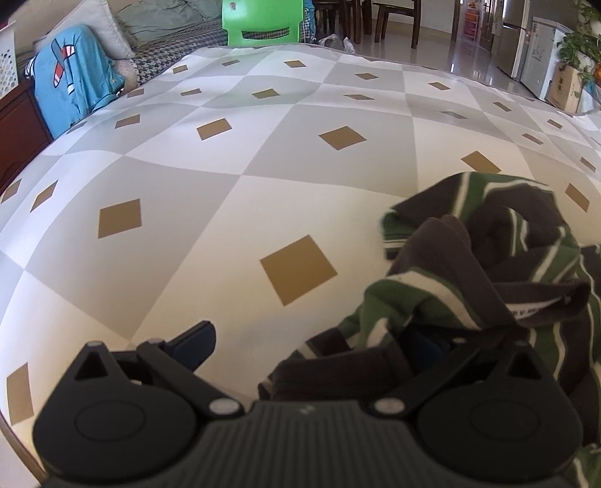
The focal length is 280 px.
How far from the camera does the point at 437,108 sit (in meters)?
0.41

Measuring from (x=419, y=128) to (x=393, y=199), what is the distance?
0.520 feet

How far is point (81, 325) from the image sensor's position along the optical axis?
0.472 feet

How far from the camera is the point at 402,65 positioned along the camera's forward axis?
0.60 metres

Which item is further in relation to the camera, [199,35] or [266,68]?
[199,35]

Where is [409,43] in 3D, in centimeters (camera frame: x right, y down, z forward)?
(103.1, -215.6, 203.7)

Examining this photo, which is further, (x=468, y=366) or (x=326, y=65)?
(x=326, y=65)

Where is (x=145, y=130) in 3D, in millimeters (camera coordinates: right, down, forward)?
(-234, -187, 326)

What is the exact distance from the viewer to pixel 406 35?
2.30 m

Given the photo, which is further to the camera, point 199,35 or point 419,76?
point 199,35

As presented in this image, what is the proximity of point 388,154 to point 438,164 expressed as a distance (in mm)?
56

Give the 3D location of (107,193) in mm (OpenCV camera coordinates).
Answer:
(-206, -67, 230)

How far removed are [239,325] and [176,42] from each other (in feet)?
3.03

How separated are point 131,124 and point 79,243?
255mm

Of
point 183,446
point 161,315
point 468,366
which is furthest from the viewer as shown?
point 161,315

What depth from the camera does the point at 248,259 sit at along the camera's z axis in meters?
0.20

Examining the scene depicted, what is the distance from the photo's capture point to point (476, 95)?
1.575ft

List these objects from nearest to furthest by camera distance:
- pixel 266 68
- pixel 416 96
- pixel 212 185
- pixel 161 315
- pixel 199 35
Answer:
pixel 161 315 < pixel 212 185 < pixel 416 96 < pixel 266 68 < pixel 199 35

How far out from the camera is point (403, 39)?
6.994 feet

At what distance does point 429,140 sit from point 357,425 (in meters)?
0.33

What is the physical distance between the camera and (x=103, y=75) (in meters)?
0.41

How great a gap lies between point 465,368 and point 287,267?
140mm

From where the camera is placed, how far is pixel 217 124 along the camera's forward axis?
33.6cm
